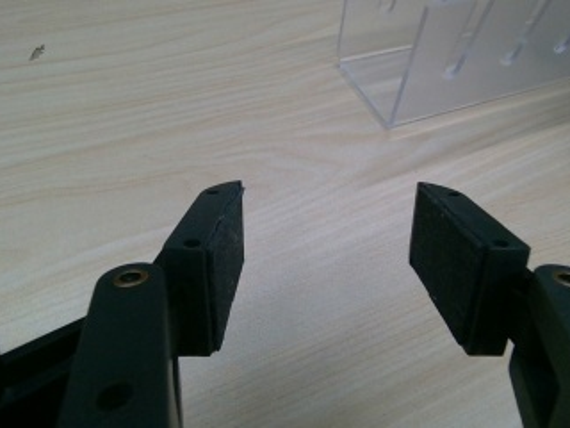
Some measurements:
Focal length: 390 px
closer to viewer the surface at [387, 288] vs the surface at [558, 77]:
the surface at [387, 288]
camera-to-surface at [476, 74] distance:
19.9cm
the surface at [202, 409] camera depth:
13.1cm
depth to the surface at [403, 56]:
24.8cm
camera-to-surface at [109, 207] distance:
17.7cm
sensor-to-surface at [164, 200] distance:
18.0cm
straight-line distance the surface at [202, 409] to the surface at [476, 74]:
20.2cm
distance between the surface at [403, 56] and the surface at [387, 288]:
16.5cm
